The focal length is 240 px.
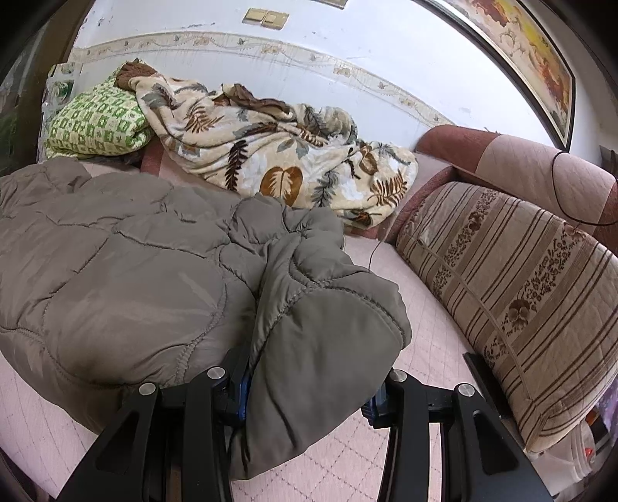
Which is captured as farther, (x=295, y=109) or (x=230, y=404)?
(x=295, y=109)

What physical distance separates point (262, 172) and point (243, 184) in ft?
0.208

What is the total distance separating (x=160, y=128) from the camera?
19.14 inches

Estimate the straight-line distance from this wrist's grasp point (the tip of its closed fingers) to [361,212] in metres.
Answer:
0.575

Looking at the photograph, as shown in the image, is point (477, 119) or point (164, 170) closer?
point (164, 170)

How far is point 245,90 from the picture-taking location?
62.8 centimetres

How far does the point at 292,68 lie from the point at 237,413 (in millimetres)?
1036

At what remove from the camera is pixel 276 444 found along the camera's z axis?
2.50 inches

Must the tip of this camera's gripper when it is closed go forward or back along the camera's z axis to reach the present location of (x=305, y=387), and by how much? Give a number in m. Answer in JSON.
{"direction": "back", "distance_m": 0.056}

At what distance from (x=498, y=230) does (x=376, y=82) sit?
775 mm

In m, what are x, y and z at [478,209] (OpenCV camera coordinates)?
(0.449, -0.147, 0.484)

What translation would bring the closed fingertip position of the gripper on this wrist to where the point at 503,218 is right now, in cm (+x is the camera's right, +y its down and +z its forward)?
(45.7, -14.7, 26.8)

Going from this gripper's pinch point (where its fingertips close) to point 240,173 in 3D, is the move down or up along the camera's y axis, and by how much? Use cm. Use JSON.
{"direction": "up", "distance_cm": 29.2}

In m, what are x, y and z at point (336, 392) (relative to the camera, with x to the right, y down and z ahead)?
(0.011, 0.043, 0.073)

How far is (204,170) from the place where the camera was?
57.5 centimetres

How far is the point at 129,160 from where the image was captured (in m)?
0.568

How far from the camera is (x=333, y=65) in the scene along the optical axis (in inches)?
27.35

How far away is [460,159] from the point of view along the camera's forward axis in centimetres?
61.2

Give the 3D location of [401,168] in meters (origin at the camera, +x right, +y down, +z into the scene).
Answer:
(0.320, -0.324, 0.697)

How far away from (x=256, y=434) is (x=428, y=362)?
357mm

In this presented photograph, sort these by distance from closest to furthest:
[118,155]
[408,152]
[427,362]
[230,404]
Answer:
1. [230,404]
2. [427,362]
3. [118,155]
4. [408,152]

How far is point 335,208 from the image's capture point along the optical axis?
0.630m

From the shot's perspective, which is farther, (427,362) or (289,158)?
(289,158)

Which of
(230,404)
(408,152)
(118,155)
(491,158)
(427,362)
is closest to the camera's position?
(230,404)

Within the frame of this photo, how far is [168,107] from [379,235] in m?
0.790

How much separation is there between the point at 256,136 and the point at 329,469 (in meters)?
0.726

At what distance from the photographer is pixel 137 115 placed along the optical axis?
43.9 cm
